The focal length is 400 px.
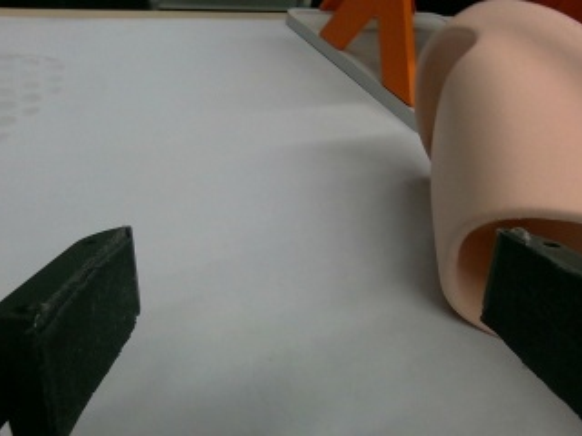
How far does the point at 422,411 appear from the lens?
0.480ft

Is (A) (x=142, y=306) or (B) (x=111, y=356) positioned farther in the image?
(A) (x=142, y=306)

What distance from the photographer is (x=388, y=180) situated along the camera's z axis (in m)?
0.25

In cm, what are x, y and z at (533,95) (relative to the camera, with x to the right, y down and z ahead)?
(9.1, -4.6, 15.0)

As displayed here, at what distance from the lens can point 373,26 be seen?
1.485 ft

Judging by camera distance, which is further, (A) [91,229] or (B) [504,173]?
(A) [91,229]

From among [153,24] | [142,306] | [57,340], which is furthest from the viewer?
[153,24]

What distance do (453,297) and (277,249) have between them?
8.0cm

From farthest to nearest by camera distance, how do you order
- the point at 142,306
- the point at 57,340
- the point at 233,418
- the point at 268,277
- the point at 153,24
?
the point at 153,24 > the point at 268,277 > the point at 142,306 > the point at 233,418 > the point at 57,340

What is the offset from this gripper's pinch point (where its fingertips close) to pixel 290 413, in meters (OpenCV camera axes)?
(-0.006, 0.060, 0.023)

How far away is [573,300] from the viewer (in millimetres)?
73

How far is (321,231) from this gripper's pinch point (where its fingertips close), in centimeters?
9.2

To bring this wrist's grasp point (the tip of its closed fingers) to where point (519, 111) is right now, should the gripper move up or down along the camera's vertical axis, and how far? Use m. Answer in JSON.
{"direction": "up", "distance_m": 0.047}

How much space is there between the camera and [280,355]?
15.2 cm

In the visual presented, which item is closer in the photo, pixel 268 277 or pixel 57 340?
pixel 57 340

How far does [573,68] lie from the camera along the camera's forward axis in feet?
0.50

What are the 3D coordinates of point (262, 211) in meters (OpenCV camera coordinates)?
(-0.015, -0.003, 0.208)

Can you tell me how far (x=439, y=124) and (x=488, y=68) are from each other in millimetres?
29

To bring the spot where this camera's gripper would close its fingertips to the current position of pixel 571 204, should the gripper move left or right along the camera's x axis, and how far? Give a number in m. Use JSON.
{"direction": "right", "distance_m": 0.079}

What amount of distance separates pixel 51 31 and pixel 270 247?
0.941ft

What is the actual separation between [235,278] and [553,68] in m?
0.15

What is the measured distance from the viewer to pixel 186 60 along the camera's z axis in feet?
1.06

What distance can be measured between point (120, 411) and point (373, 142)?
0.22 m

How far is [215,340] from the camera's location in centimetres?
15.1

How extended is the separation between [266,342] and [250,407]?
0.085ft

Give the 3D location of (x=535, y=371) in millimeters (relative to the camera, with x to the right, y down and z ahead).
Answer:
(50, 31, 81)

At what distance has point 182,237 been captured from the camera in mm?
186
